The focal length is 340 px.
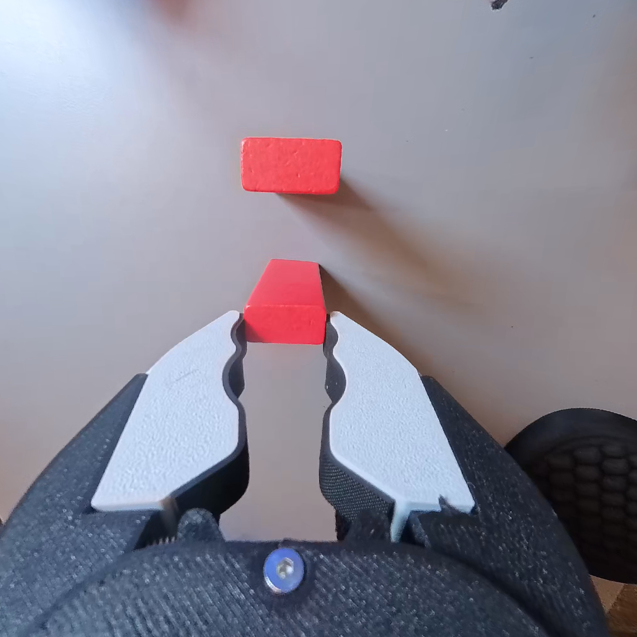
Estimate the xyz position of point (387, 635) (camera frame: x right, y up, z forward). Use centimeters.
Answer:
(0.9, -4.1, 4.2)

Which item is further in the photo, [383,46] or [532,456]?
[532,456]

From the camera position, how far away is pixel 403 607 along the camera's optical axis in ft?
0.147

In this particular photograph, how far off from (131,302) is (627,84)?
0.935 ft

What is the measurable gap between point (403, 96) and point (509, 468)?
0.176 metres

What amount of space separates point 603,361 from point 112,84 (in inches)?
12.90

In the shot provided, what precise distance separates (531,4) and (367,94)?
0.251 feet

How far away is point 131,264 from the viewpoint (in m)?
0.199

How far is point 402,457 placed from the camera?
0.235 ft

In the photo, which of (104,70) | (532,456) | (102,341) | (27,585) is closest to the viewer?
(27,585)

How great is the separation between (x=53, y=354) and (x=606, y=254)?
1.153 feet

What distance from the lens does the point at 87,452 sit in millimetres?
65

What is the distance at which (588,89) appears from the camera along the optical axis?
184mm

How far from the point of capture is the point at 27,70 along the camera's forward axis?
164 millimetres

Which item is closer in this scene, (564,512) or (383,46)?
(383,46)

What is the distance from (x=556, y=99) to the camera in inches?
7.25

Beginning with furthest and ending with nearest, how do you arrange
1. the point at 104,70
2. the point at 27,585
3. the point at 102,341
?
1. the point at 102,341
2. the point at 104,70
3. the point at 27,585

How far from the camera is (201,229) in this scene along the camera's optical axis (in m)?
0.195

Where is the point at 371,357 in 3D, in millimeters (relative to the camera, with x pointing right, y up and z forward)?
(15, -12, 103)

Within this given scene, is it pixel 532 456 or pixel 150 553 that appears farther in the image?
pixel 532 456

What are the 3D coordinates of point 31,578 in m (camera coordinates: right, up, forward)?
(-0.044, -0.040, 0.045)

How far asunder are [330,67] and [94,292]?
0.603 ft

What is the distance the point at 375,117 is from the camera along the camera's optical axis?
0.182 meters
